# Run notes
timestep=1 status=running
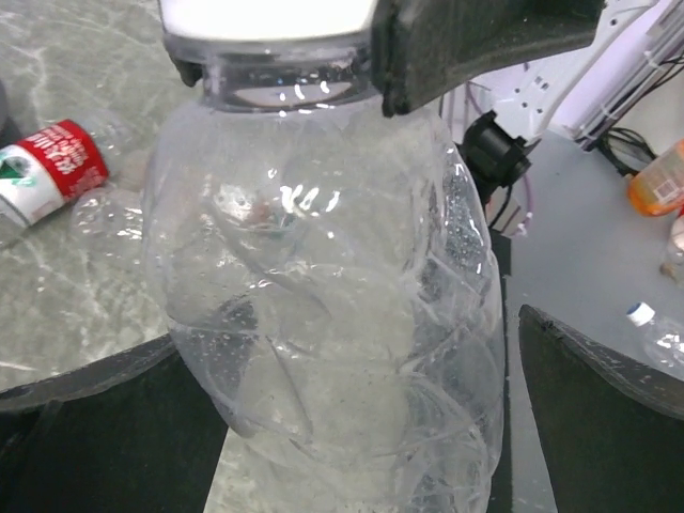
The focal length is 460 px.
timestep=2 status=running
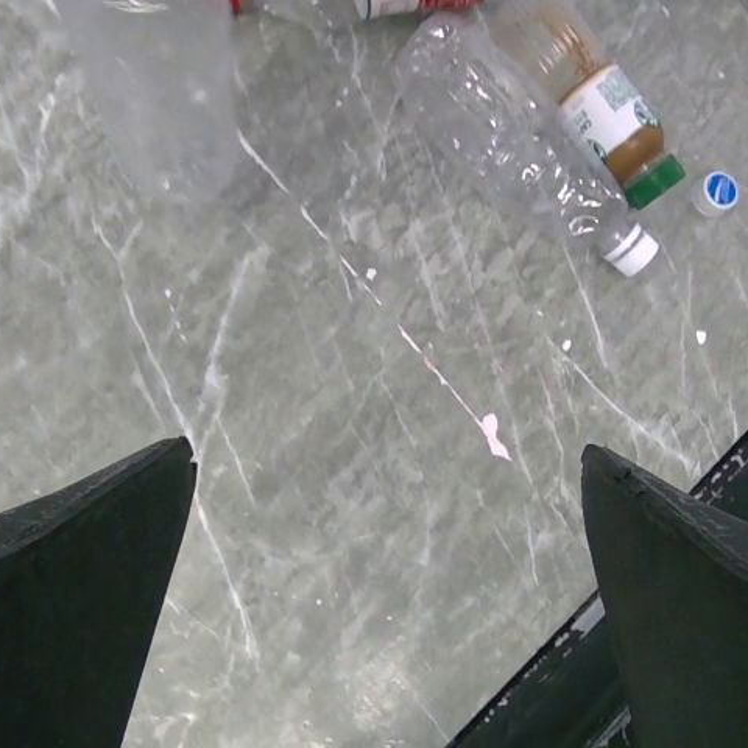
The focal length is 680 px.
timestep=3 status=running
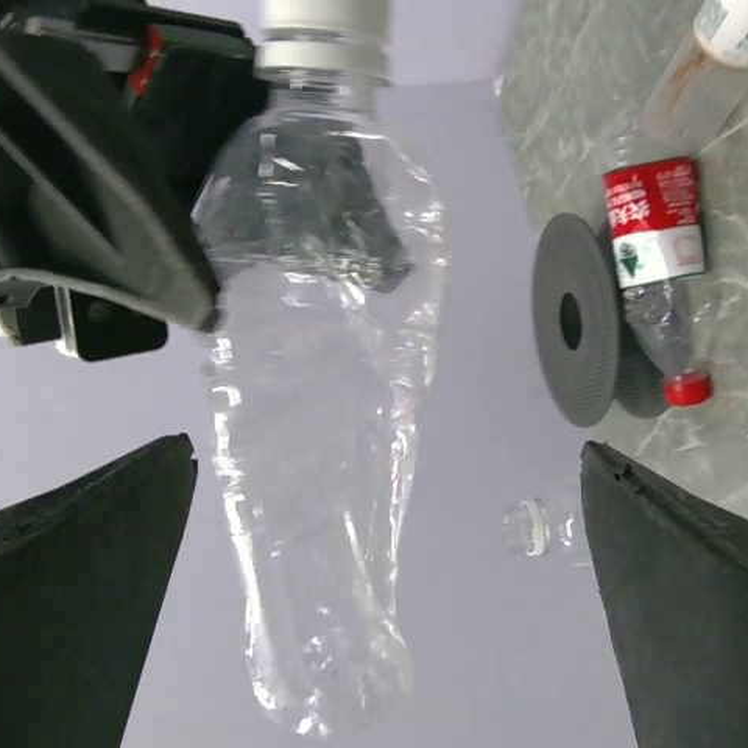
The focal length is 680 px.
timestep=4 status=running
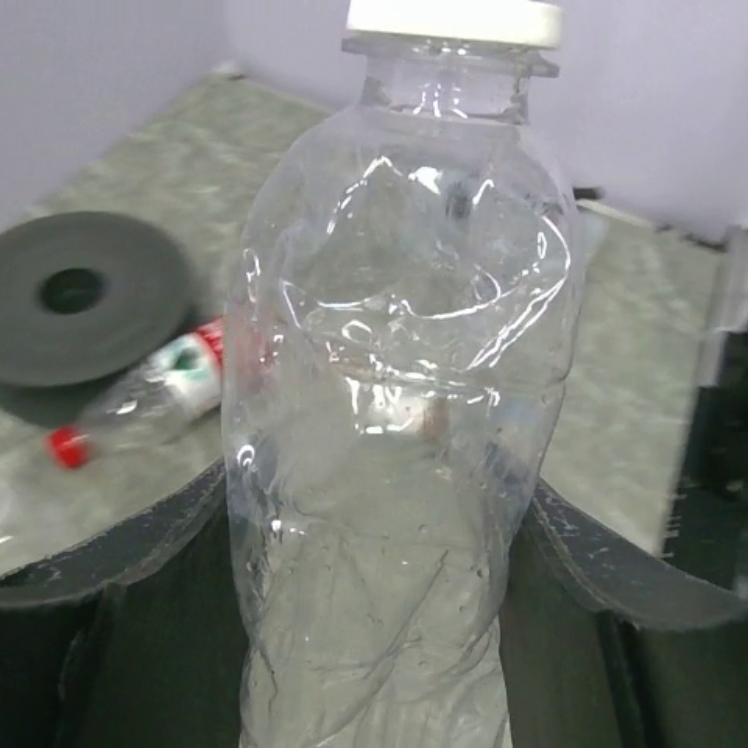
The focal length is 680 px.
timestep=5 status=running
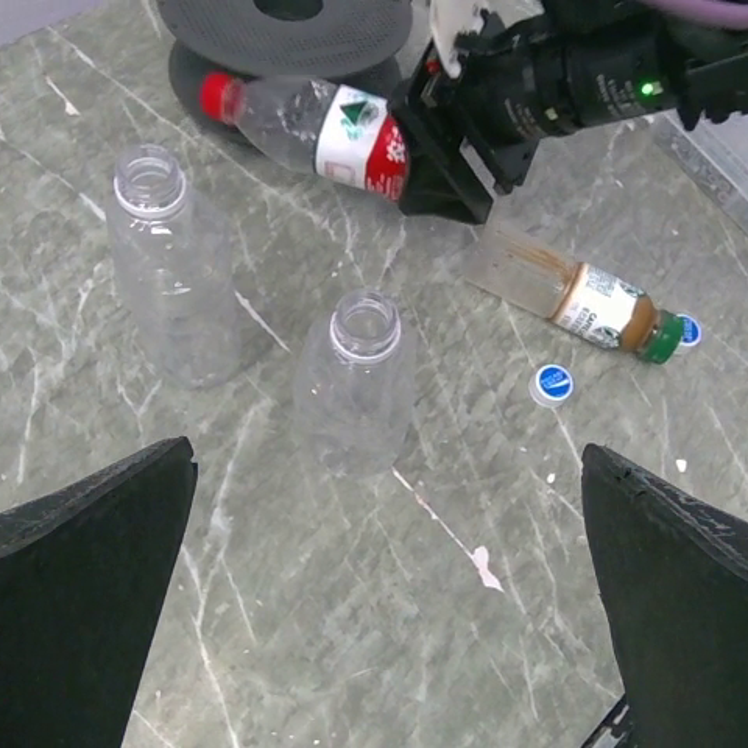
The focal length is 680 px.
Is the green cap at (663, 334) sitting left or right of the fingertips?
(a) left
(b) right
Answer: b
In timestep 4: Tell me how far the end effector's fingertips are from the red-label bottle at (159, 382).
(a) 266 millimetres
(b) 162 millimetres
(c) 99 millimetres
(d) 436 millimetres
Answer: d
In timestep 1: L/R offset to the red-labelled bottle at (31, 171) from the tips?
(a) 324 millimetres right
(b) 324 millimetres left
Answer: b
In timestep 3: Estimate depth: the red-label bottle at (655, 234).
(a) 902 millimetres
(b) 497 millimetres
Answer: b
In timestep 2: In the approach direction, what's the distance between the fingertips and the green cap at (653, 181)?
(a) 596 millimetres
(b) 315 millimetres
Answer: b
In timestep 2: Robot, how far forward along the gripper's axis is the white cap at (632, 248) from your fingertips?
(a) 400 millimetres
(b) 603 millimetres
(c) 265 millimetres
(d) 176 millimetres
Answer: c
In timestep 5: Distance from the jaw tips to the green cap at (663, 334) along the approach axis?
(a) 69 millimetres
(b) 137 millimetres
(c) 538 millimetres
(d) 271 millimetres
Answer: d
